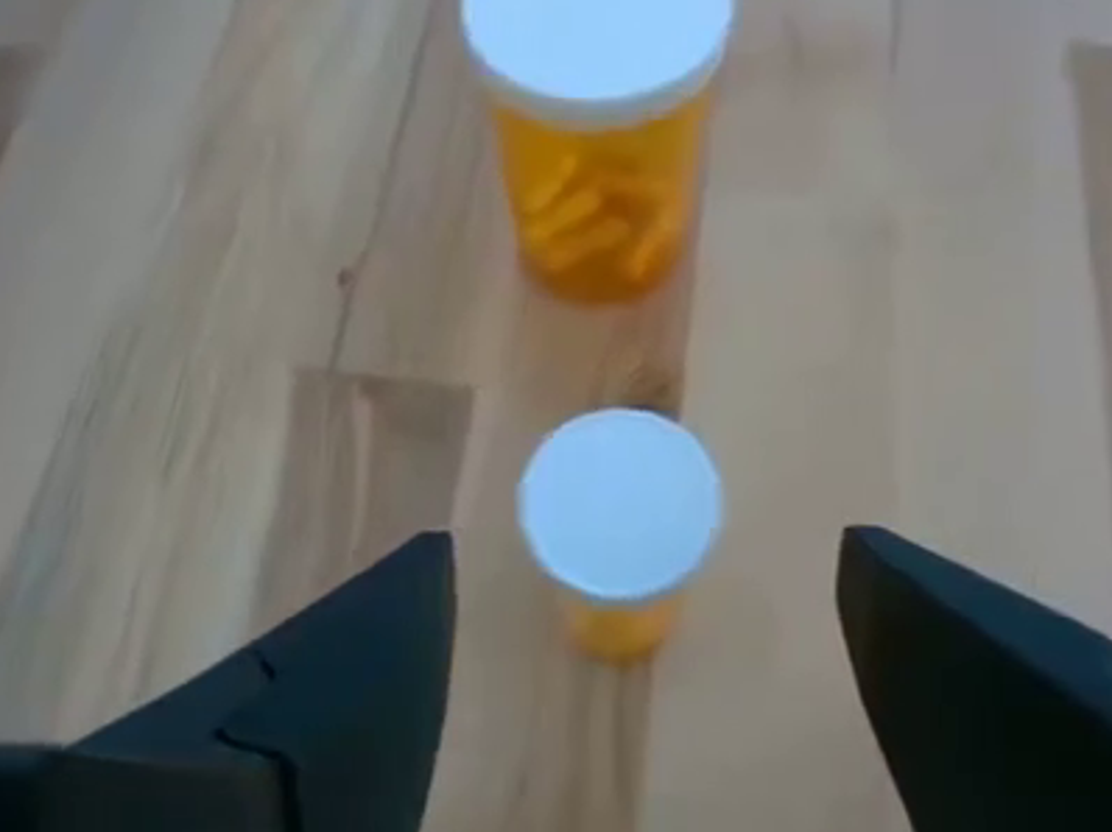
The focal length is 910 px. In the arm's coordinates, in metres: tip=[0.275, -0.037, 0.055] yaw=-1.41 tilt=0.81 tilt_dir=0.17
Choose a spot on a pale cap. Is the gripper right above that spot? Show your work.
Pale cap: at (618, 529)
Spot straight below the gripper: (642, 588)
Error right in the picture ≈ -0.003 m
Error up in the picture ≈ 0.008 m
Picture right, in the arm's axes = (cos(yaw), sin(yaw)) = (cos(-1.41), sin(-1.41)) = (0.160, -0.987)
Picture up, in the arm's axes = (-sin(yaw), cos(yaw)) = (0.987, 0.160)
Move = error right × picture right + error up × picture up = -0.003 × (0.160, -0.987) + 0.008 × (0.987, 0.160) = (0.007, 0.004) m
Target = tip + move = (0.275, -0.037) + (0.007, 0.004) = (0.282, -0.033) m
Length of the move = √(0.007² + 0.004²) = 0.008 m
Lined up (within 0.02 m)? 0.008 < 0.02, so yes
